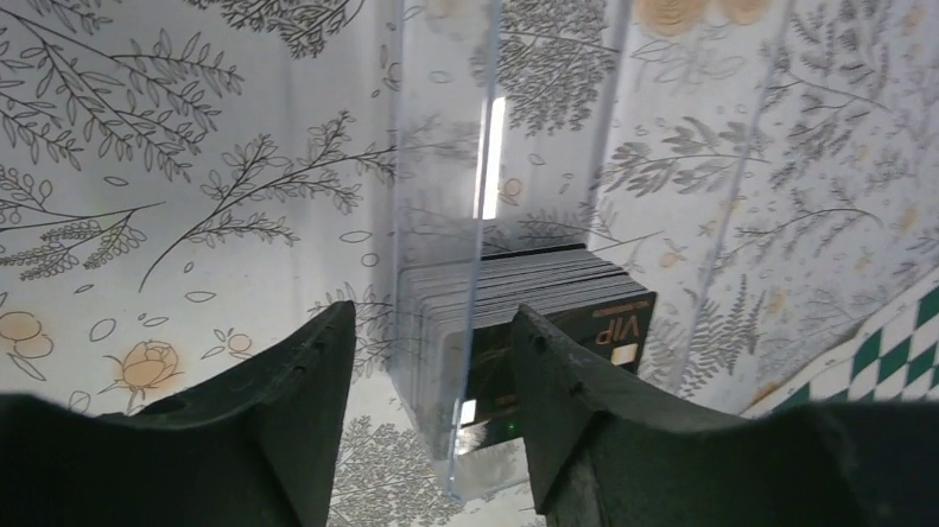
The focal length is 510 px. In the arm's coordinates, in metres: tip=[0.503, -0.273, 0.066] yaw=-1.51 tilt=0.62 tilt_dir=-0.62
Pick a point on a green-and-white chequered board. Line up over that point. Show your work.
Green-and-white chequered board: pixel (881, 367)
Going straight down, the gripper lands at: (379, 251)
Error right in the image ≈ 0.409 m
Error up in the image ≈ -0.169 m
Image right, in the arm's axes = (cos(yaw), sin(yaw)) = (cos(-1.51), sin(-1.51)) = (0.061, -0.998)
Image up, in the arm's axes = (-sin(yaw), cos(yaw)) = (0.998, 0.061)
Move = error right × image right + error up × image up = 0.409 × (0.061, -0.998) + (-0.169) × (0.998, 0.061) = (-0.144, -0.418) m
New position = tip + move = (0.503, -0.273) + (-0.144, -0.418) = (0.359, -0.691) m
Length of the move = √((-0.144)² + (-0.418)²) = 0.442 m
Lined up before the move (within 0.02 m)? 0.442 ≥ 0.02, so no
